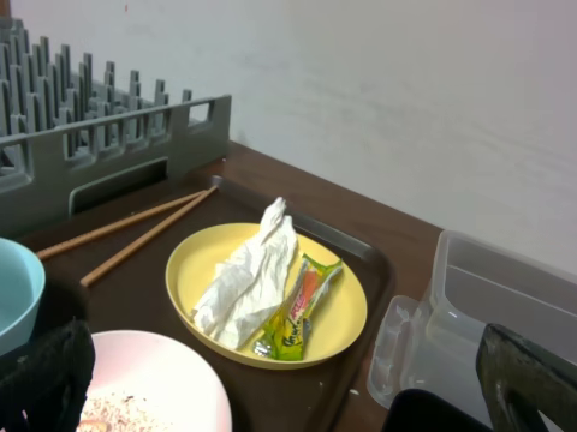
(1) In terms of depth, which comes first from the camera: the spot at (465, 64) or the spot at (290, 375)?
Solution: the spot at (290, 375)
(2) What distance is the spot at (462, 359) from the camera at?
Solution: 260mm
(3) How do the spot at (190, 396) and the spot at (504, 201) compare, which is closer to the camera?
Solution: the spot at (190, 396)
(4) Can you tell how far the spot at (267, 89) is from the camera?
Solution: 643mm
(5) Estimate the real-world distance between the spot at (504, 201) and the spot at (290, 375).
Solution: 410mm
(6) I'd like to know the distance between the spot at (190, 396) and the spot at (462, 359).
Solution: 178mm
